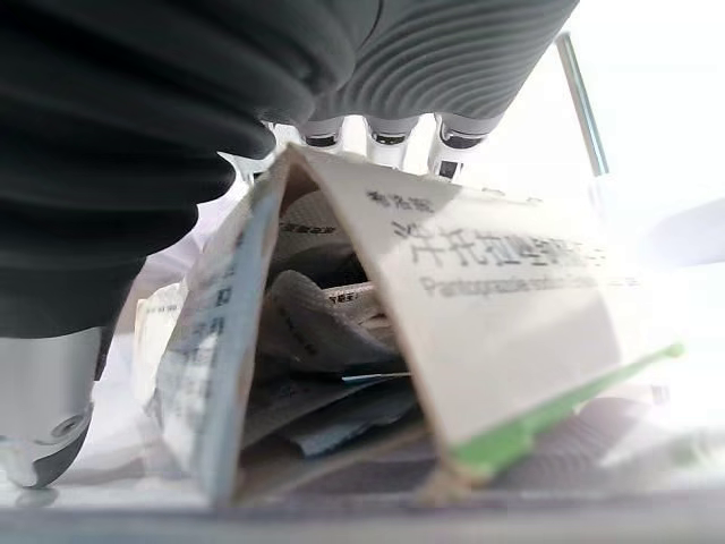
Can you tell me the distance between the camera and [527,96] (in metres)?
0.470
